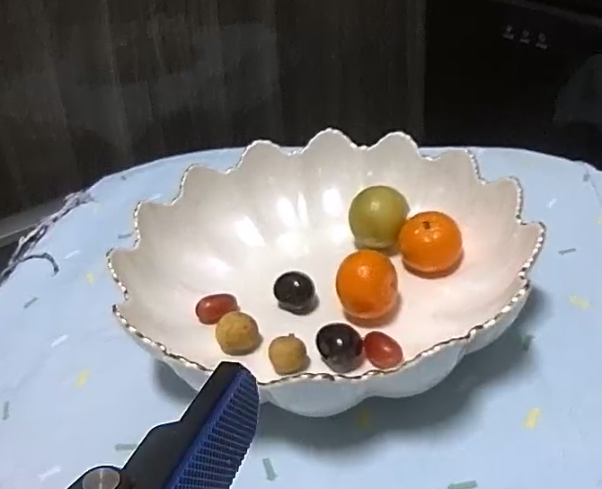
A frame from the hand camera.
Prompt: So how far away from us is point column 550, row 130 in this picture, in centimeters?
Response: roughly 60.8 centimeters

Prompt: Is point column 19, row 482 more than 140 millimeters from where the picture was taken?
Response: yep

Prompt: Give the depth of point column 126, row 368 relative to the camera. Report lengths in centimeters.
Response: roughly 36.4 centimeters

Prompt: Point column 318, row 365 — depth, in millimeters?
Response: roughly 340 millimeters

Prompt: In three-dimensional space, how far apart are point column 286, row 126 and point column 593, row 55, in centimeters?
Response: roughly 43.9 centimeters

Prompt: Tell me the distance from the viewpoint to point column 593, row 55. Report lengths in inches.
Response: roughly 19.9 inches

